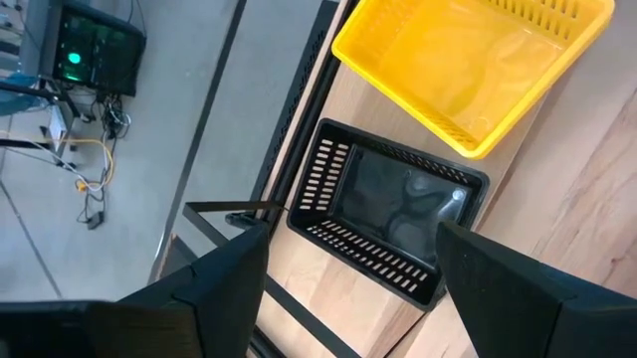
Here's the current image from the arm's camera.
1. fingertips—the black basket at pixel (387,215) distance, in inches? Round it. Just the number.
9
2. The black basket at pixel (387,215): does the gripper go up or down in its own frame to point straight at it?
down
